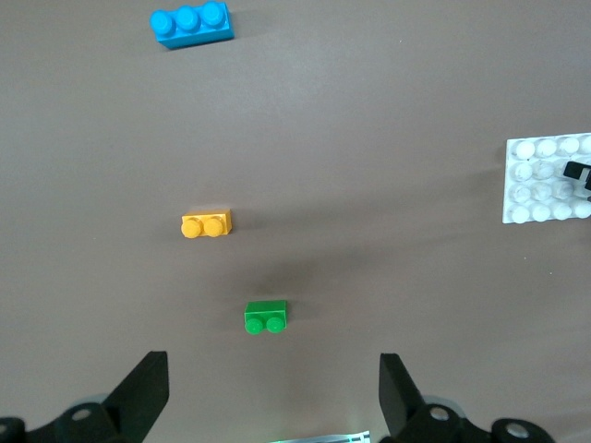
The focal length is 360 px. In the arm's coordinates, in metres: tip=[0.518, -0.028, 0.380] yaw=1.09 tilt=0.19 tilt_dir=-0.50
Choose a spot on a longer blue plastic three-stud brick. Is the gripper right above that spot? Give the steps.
Longer blue plastic three-stud brick: at (186, 27)
Where the gripper would land: (291, 196)
Gap right in the picture ≈ -0.123 m
Gap up in the picture ≈ 0.223 m
Picture right, in the arm's axes = (cos(yaw), sin(yaw)) = (cos(1.09), sin(1.09)) = (0.462, 0.887)
Picture up, in the arm's axes = (-sin(yaw), cos(yaw)) = (-0.887, 0.462)
Move = gap right · picture right + gap up · picture up = -0.123 · (0.462, 0.887) + 0.223 · (-0.887, 0.462) = (-0.255, -0.006) m
New position = tip + move = (0.518, -0.028) + (-0.255, -0.006) = (0.263, -0.034) m
Distance to move = √((-0.255)² + (-0.006)²) = 0.255 m
Lined up (within 0.02 m)? 0.255 ≥ 0.02, so no
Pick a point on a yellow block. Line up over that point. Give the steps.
Yellow block: at (204, 223)
Where the gripper would land: (291, 196)
Gap right in the picture ≈ -0.123 m
Gap up in the picture ≈ -0.027 m
Picture right, in the arm's axes = (cos(yaw), sin(yaw)) = (cos(1.09), sin(1.09)) = (0.462, 0.887)
Picture up, in the arm's axes = (-sin(yaw), cos(yaw)) = (-0.887, 0.462)
Move = gap right · picture right + gap up · picture up = -0.123 · (0.462, 0.887) + (-0.027) · (-0.887, 0.462) = (-0.033, -0.122) m
New position = tip + move = (0.518, -0.028) + (-0.033, -0.122) = (0.485, -0.150) m
Distance to move = √((-0.033)² + (-0.122)²) = 0.126 m
Lined up before moving (within 0.02 m)? 0.126 ≥ 0.02, so no
